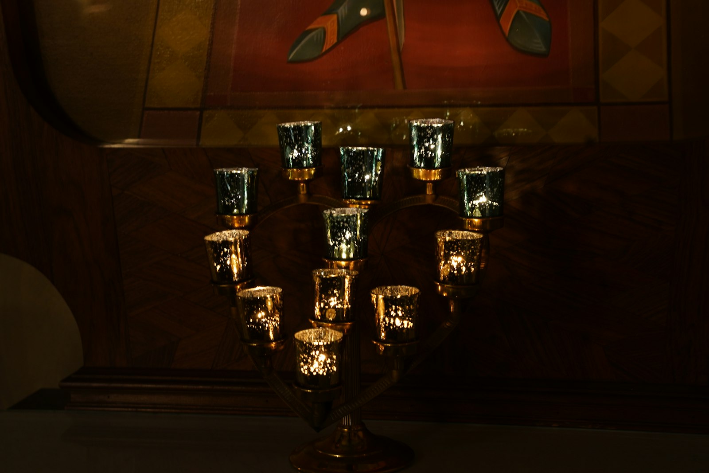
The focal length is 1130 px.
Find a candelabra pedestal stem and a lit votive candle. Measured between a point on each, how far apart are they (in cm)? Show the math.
Candelabra pedestal stem: at (352, 375), depth ~ 148.1 cm
Lit votive candle: at (317, 358), depth ~ 134.6 cm
Difference across the image ~ 5.4 cm
Depth difference = 148.1 - 134.6 = 13.5 cm
Total distance = sqrt(difference across the image**2 + depth difference**2) = sqrt(5.4**2 + 13.5**2) = 14.5 cm
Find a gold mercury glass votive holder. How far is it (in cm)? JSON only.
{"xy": [458, 262], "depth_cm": 137.5}
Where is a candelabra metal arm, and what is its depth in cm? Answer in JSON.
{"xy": [399, 373], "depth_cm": 139.6}
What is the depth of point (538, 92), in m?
1.525
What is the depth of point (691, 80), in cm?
148.9
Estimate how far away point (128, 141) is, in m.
1.617
